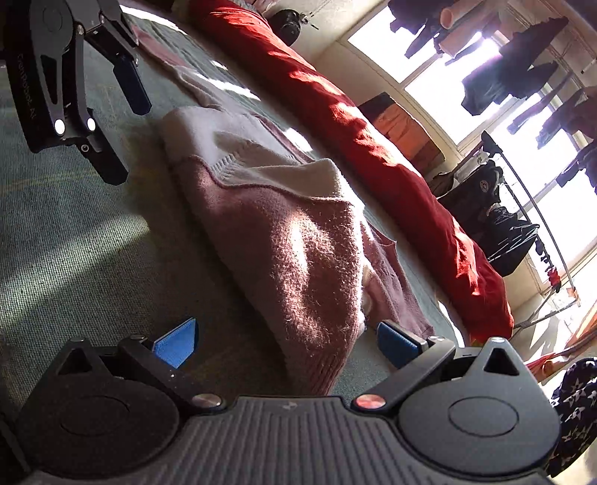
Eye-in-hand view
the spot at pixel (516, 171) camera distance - 1.44 m
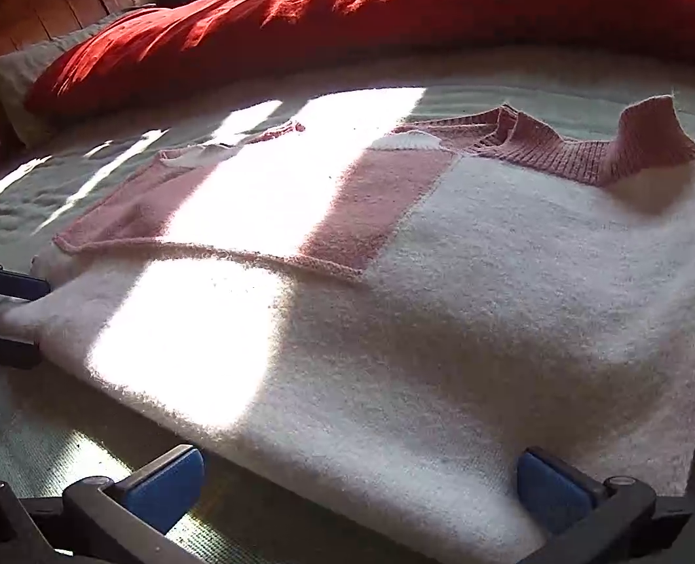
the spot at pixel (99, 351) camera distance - 0.22 m
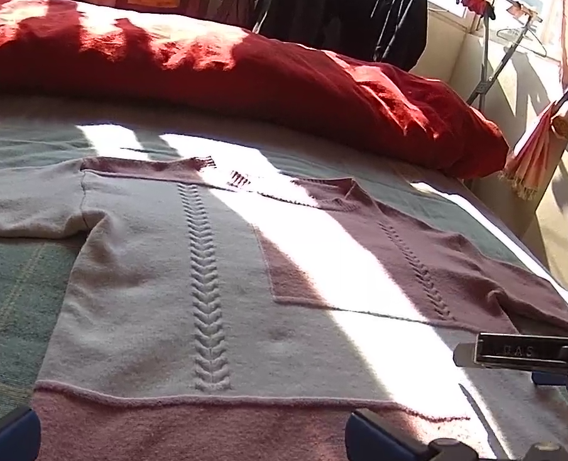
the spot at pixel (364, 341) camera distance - 0.34 m
